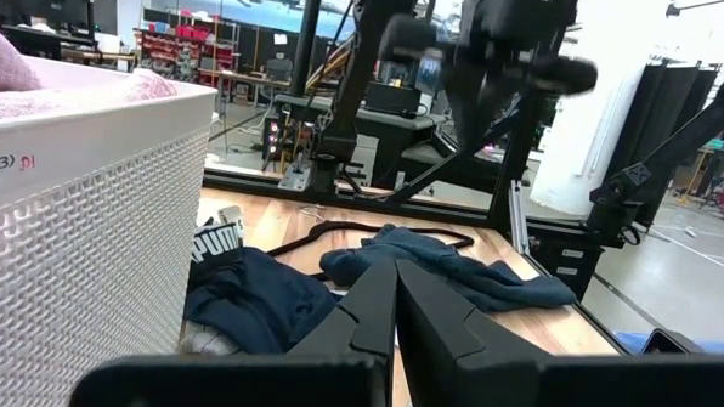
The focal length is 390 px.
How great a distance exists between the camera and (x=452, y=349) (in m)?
0.06

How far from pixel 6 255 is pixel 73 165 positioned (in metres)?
0.04

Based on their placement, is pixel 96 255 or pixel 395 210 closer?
pixel 96 255

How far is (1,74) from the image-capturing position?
214 millimetres

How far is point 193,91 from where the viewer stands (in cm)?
25.4

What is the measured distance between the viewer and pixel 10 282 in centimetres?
11.7

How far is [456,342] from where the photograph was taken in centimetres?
6.3

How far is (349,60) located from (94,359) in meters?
0.55

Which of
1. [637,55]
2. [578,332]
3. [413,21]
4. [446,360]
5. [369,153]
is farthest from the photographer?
[637,55]

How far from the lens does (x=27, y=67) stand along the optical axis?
229 millimetres

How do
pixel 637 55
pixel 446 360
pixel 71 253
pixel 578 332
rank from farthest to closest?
pixel 637 55, pixel 578 332, pixel 71 253, pixel 446 360

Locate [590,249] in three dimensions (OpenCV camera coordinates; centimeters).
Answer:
(49.4, 10.0, 84.7)

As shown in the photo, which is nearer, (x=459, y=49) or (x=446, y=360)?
(x=446, y=360)

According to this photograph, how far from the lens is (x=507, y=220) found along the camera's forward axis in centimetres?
80.5

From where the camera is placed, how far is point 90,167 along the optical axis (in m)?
0.15

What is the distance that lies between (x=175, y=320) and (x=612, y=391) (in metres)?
0.33

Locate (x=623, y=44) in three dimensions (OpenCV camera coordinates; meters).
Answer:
(2.094, -1.274, 3.143)

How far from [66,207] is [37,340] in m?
0.05

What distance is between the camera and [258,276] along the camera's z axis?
417 millimetres

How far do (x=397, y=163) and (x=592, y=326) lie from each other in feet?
2.70

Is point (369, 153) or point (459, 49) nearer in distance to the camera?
point (459, 49)

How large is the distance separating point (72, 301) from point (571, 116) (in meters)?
3.80

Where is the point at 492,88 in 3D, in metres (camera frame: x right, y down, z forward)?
(0.113, -0.100, 0.342)
